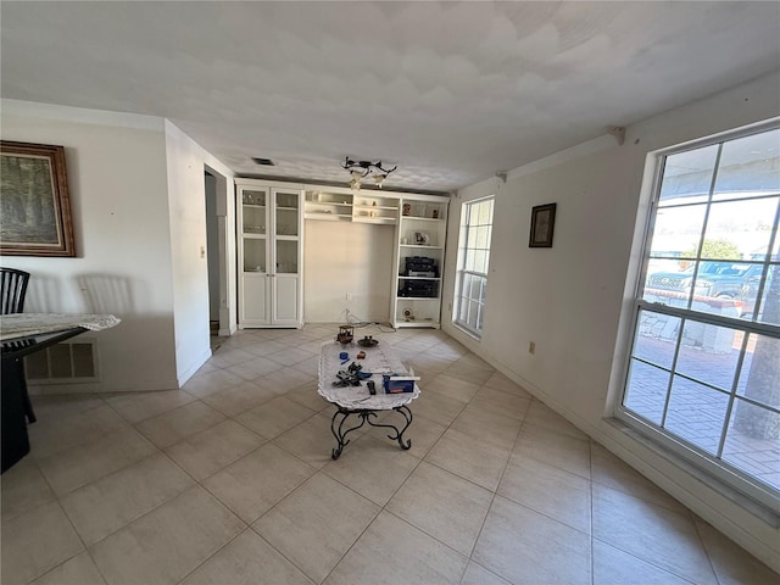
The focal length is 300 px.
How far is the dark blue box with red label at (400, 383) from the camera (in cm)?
191.6
